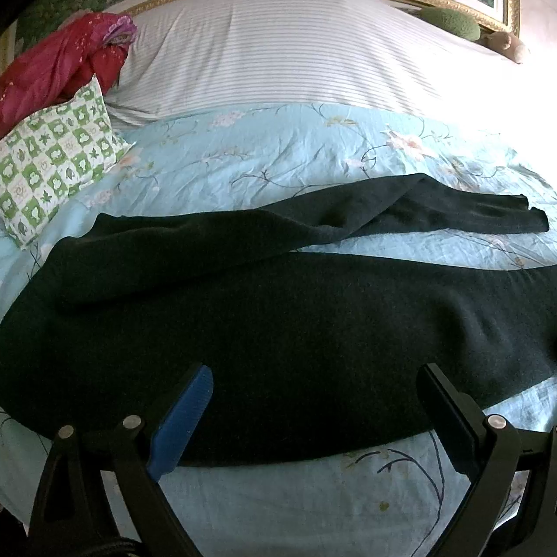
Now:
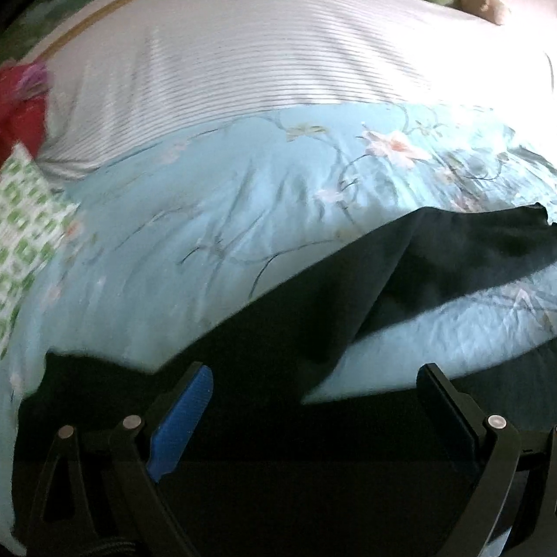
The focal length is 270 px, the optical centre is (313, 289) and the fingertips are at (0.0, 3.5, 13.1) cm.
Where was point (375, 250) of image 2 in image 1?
[381, 184]
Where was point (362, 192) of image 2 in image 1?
[379, 165]
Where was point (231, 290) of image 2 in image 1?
[273, 197]
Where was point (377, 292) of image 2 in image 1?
[381, 209]
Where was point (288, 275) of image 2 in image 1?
[318, 189]
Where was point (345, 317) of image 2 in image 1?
[357, 213]
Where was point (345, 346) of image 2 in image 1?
[355, 232]
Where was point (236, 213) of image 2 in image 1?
[280, 161]
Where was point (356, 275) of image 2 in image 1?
[366, 194]
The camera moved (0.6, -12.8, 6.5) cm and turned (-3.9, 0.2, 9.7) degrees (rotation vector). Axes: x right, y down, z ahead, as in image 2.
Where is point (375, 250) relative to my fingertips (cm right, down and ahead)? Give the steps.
Same point in image 1: (381, 184)
Lens distortion: too large to triangulate
Depth by eye ≈ 25.0 cm
Right of the camera ≈ 5.8 cm
Down from the camera ≈ -3.8 cm
From the fingertips = (right, down, depth) − fingertips = (5.8, -3.8, 25.0) − (0.0, 3.5, 13.1) = (5.8, -7.3, 11.9) cm
Between the fingers? no
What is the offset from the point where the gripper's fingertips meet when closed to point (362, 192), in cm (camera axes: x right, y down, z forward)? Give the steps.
Same point in image 1: (379, 165)
Lens distortion: too large to triangulate
Depth by eye ≈ 33.6 cm
Right of the camera ≈ 6.4 cm
Down from the camera ≈ -12.8 cm
From the fingertips = (right, down, depth) − fingertips = (6.4, -12.8, 33.6) − (0.0, 3.5, 13.1) = (6.4, -16.3, 20.5) cm
Between the fingers? no
